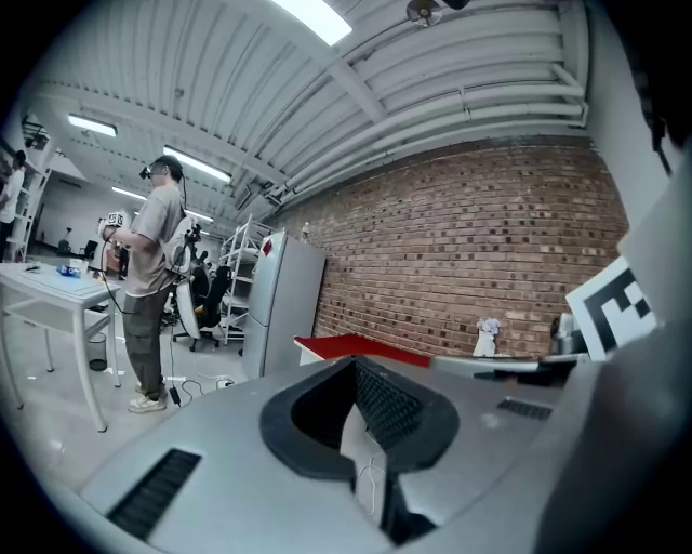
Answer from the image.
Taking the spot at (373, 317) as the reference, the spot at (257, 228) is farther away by 0.99 m.
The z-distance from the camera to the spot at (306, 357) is 0.91 m.
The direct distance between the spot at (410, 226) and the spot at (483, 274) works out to 0.66 m.
